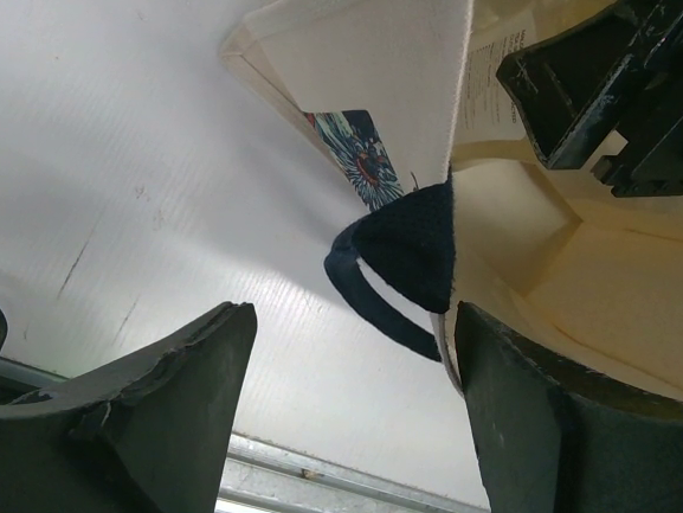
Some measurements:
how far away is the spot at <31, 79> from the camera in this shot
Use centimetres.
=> 26
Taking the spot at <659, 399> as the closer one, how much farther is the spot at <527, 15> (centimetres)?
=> 20
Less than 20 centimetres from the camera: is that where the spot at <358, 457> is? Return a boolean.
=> False
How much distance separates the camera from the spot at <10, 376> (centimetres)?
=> 27
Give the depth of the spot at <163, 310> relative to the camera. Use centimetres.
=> 30
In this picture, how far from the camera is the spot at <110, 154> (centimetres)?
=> 28
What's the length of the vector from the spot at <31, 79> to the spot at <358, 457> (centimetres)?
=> 34
